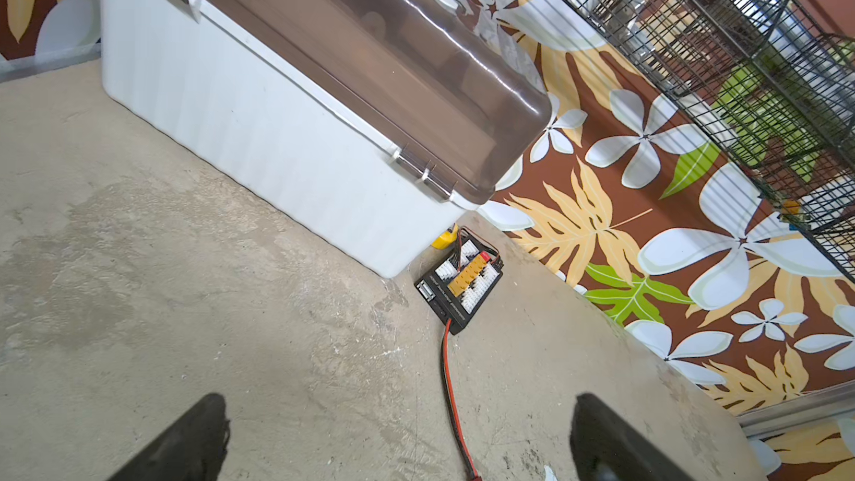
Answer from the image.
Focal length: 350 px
### Self-check: in my camera frame, up or down to aim at the storage box seen at x=281, y=140? Answer in JSON.
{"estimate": "up"}

### How far does the hand need to go straight ahead to be even with the storage box seen at x=281, y=140? Answer in millimetres. Answer in JSON.
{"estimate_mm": 220}

### Tell me the sideways offset of the storage box seen at x=281, y=140 relative to the end effector. Answer in millimetres. Answer in JSON. Use signs: + is right.
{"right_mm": -93}

### On which side, left or right, of the fingers is the charger board seen at x=460, y=281? Answer in JSON.
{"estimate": "right"}

### How far must the jaws travel forward to reach the level of the charger board seen at x=460, y=281? Answer in millimetres. Answer in JSON.
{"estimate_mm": 265}

